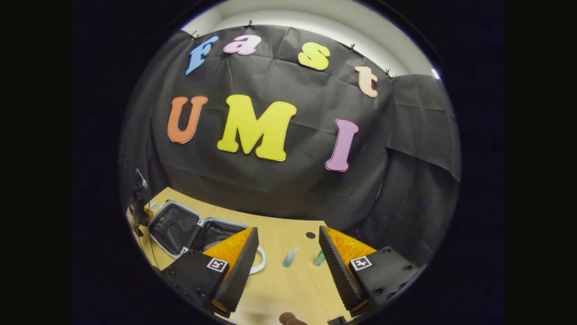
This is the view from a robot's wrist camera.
The distance separating the teal tube at (319,257) and the pale blue tube at (290,256) is roughly 134mm.
The surface at (196,166) appears at a camera distance of 762mm.
Between the open suitcase at (178,225) and the surface at (396,199), the nearer to the camera turns out to be the open suitcase at (178,225).
The teal tube at (319,257) is at a depth of 499mm.
The camera depth at the pale blue tube at (290,256) is 454mm.
From the lens, the surface at (320,282) is about 432mm away.
